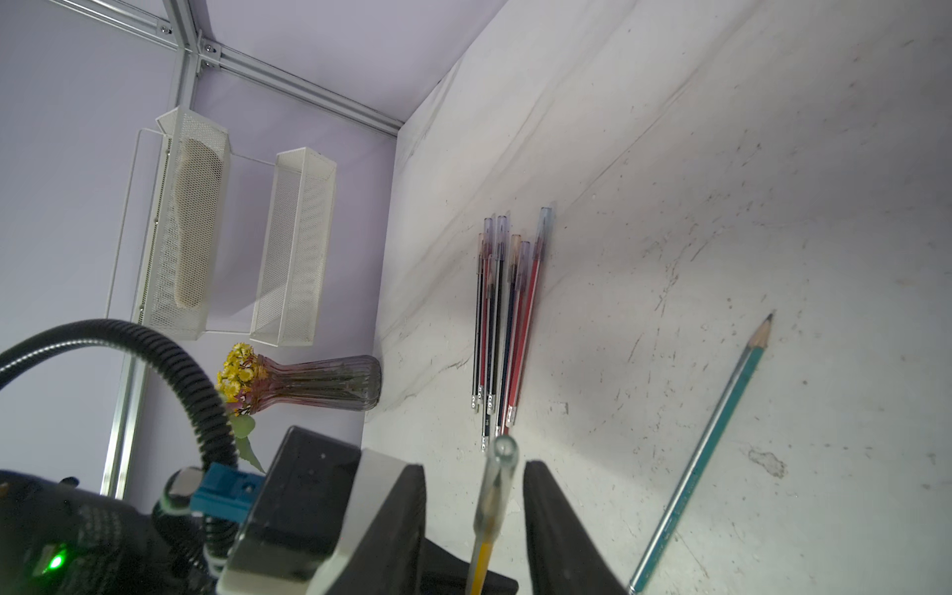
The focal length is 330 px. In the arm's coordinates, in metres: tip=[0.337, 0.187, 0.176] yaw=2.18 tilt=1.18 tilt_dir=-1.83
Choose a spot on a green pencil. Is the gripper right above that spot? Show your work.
Green pencil: at (706, 448)
Going straight down, the gripper lands at: (728, 450)
Error right in the image ≈ -0.009 m
Error up in the image ≈ 0.000 m
Image right, in the arm's axes = (cos(yaw), sin(yaw)) = (cos(2.18), sin(2.18)) = (-0.572, 0.820)
Image up, in the arm's axes = (-sin(yaw), cos(yaw)) = (-0.820, -0.572)
Move = error right · image right + error up · image up = -0.009 · (-0.572, 0.820) + 0.000 · (-0.820, -0.572) = (0.005, -0.007) m
Target = tip + move = (0.337, 0.187) + (0.005, -0.007) = (0.342, 0.180) m
Distance to move = √(0.005² + (-0.007)²) = 0.009 m
Lined up (within 0.02 m)? 0.009 < 0.02, so yes
